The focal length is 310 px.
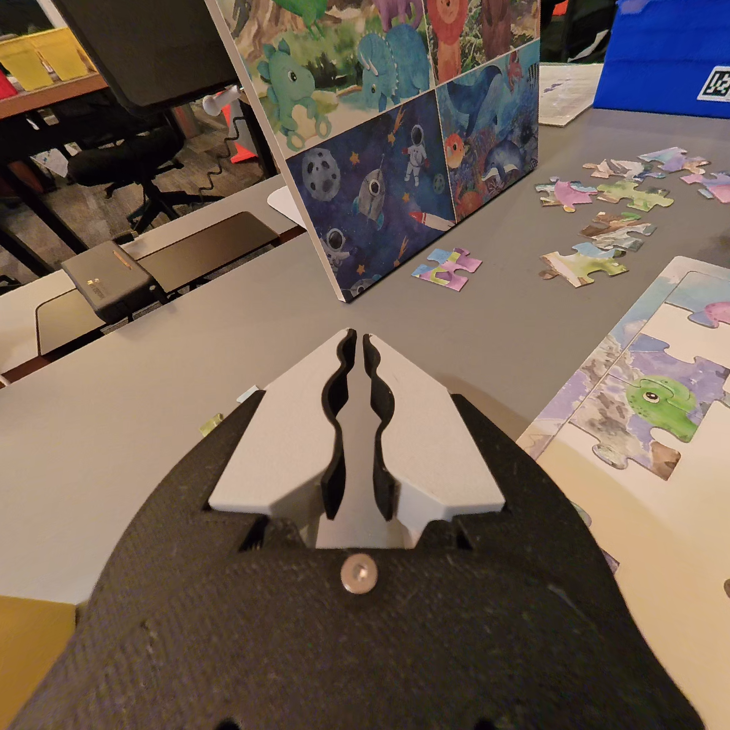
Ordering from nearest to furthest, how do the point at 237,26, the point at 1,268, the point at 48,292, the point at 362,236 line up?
the point at 237,26
the point at 362,236
the point at 48,292
the point at 1,268

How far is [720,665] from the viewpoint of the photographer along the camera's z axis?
114mm

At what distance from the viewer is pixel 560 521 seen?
0.202 feet

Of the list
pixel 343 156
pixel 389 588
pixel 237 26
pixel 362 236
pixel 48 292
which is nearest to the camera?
pixel 389 588

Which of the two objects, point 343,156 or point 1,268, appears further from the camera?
point 1,268

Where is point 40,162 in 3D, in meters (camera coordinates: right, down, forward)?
(-2.783, -1.736, 2.627)

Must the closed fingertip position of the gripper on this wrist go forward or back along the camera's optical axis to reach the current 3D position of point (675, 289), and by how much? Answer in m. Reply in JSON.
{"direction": "forward", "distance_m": 0.073}

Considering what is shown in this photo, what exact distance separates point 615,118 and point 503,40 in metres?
0.265

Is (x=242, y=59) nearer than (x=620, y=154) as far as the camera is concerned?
Yes

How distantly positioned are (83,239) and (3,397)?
2581 mm

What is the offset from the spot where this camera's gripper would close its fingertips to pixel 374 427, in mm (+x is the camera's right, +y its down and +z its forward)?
(6, 54, 40)

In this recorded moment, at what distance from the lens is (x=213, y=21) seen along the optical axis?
0.579 ft

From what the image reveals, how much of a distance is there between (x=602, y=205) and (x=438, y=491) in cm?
36.7

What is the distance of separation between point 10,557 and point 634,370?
38.7 centimetres

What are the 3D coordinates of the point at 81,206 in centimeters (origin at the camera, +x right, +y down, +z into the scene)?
(-226.8, -126.7, 245.1)

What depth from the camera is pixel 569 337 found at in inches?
8.38

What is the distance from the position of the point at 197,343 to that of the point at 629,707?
29.1 cm

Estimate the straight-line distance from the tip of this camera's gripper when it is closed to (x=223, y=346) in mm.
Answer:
157

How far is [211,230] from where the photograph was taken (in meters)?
0.381

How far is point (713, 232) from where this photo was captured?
255mm

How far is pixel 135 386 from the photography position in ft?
0.793

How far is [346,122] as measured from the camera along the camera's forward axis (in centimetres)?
21.3

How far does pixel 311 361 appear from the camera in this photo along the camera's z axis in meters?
0.110

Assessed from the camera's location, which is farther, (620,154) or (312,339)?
(620,154)

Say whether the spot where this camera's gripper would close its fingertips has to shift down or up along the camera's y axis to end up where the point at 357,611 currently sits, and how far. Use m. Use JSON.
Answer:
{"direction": "down", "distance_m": 0.051}

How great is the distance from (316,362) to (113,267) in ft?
1.093

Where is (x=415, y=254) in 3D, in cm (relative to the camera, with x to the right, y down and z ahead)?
(4.8, -10.6, 29.5)
